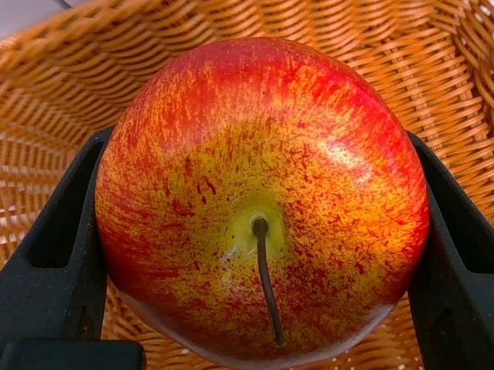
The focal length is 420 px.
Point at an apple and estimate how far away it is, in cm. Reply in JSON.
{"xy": [262, 191], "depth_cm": 8.3}
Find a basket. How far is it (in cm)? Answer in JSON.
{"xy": [466, 10], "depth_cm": 21.3}
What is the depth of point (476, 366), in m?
0.070
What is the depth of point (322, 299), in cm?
8.8
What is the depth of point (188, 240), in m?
0.086
